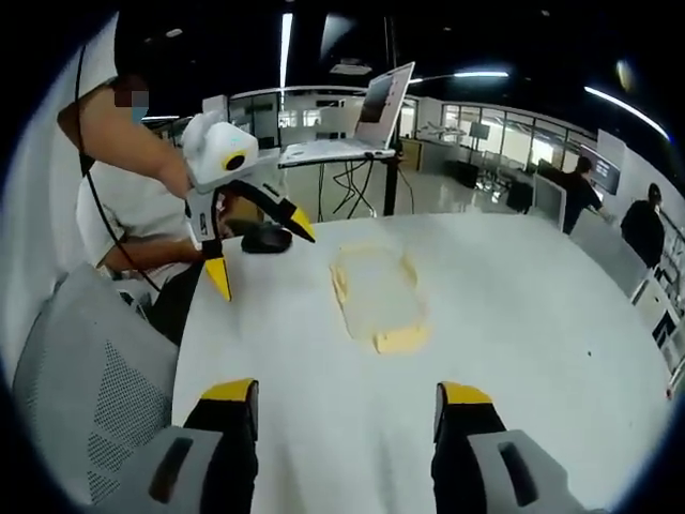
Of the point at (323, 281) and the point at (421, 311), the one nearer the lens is the point at (421, 311).
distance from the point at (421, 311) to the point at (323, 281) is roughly 0.145 m
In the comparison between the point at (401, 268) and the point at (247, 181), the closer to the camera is the point at (247, 181).
